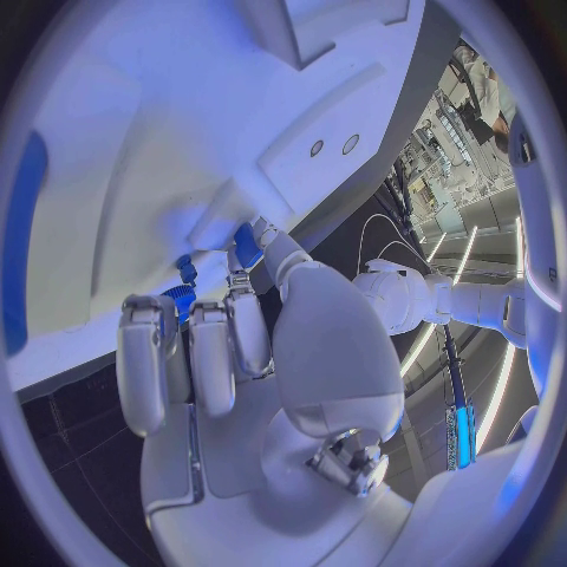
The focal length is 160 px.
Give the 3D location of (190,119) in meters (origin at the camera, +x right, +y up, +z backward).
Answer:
(-0.036, 0.054, -0.046)

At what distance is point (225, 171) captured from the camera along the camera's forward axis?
0.083 metres

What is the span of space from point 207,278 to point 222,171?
0.130 metres

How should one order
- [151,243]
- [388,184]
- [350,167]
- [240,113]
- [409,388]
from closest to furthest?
1. [240,113]
2. [151,243]
3. [350,167]
4. [388,184]
5. [409,388]

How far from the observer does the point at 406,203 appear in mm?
506

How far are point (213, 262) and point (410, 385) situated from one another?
3.784 meters

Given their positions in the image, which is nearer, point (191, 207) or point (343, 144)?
point (191, 207)

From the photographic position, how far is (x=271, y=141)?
0.084 m

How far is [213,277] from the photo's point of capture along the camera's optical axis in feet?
0.650

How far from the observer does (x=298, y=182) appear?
0.436ft

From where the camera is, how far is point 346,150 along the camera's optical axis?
132mm

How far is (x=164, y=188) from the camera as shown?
2.48 inches

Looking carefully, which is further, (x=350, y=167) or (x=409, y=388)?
(x=409, y=388)

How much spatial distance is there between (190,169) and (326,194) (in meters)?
0.193

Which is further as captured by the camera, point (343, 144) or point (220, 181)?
point (343, 144)

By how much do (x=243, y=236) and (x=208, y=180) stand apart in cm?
5.4

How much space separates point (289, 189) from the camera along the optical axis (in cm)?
13.5

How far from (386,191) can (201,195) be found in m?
0.823

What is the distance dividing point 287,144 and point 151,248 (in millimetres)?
105

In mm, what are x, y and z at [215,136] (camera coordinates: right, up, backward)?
(-30, 57, -61)

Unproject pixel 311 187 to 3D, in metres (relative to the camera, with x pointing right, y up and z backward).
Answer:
(0.036, 0.083, -0.158)

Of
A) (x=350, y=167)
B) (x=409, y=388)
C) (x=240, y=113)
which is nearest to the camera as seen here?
(x=240, y=113)

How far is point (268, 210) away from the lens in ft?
0.501
